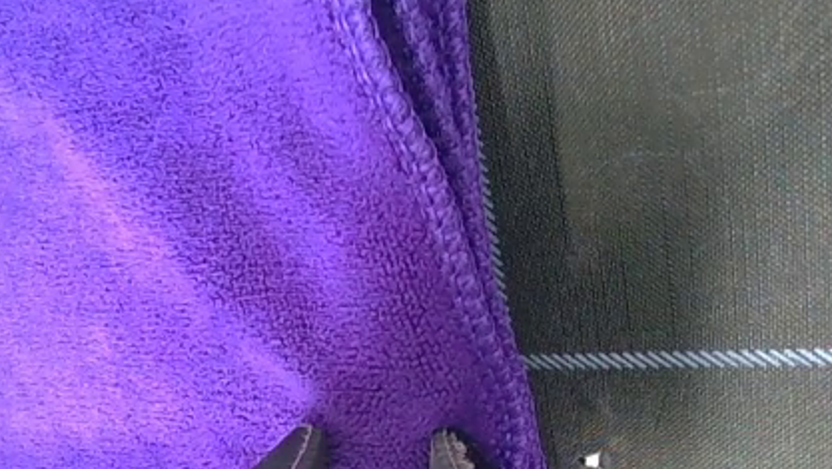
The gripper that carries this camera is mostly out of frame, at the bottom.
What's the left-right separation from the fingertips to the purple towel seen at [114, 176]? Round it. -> left: 5 cm
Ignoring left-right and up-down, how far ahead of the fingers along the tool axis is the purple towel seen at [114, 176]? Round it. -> 4 cm
